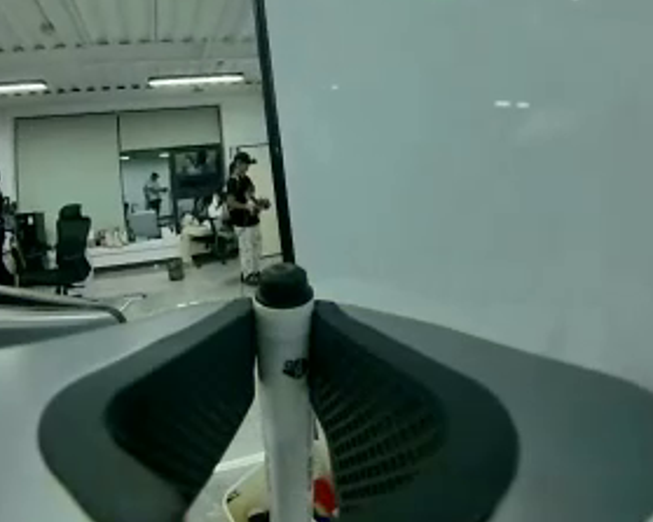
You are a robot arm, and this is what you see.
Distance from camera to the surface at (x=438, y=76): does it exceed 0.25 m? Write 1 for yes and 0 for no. 0
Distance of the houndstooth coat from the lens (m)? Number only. not in this picture
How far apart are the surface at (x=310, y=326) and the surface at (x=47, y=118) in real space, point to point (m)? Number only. 4.62
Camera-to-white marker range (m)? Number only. 0.13
